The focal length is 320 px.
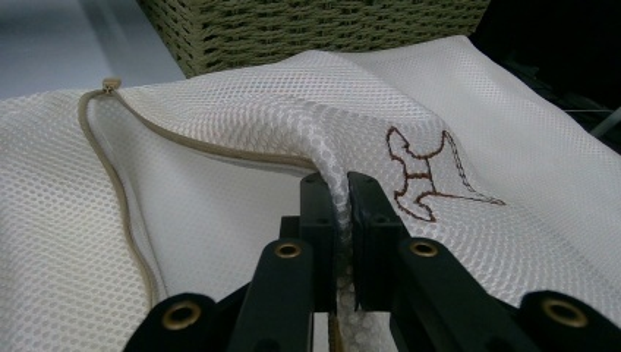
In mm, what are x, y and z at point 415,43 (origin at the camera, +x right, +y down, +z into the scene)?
(119, -149, 358)

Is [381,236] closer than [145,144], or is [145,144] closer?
[381,236]

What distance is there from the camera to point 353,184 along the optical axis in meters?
0.107

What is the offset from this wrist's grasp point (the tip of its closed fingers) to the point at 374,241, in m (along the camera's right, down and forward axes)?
(0.007, 0.010, -0.033)

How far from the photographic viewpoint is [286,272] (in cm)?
6.5

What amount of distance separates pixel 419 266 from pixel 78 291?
17.8 cm

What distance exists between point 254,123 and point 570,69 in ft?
6.336

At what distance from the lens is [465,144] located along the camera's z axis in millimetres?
287

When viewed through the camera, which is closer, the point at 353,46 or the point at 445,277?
the point at 445,277

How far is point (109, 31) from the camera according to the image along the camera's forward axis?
308 mm

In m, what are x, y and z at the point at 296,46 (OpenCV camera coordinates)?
(-0.012, -0.112, 0.276)

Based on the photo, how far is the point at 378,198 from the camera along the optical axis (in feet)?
0.302

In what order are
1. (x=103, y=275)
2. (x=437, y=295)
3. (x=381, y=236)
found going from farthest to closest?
(x=103, y=275) > (x=381, y=236) > (x=437, y=295)

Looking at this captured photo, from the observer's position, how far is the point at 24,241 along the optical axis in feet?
0.573

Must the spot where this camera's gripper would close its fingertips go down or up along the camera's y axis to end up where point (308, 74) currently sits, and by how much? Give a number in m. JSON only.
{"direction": "up", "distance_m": 0.085}

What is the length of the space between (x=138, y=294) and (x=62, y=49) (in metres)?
0.246

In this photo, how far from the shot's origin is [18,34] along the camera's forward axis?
0.283 m

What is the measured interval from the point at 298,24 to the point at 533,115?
0.243 metres

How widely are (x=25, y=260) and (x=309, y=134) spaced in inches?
6.62

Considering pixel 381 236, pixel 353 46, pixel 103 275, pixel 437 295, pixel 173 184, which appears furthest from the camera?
pixel 353 46

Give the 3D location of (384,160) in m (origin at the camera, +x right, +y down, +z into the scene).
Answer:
(0.045, -0.009, 0.193)

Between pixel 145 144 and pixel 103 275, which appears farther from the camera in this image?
pixel 145 144

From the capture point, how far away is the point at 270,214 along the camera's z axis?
8.01 inches

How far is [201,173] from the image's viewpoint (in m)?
0.213

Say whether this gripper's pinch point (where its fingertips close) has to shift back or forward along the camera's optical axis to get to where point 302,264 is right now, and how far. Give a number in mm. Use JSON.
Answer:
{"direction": "back", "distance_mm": 46}

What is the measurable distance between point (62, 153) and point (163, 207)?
7.3cm

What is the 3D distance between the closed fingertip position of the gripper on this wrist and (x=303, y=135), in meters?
0.036
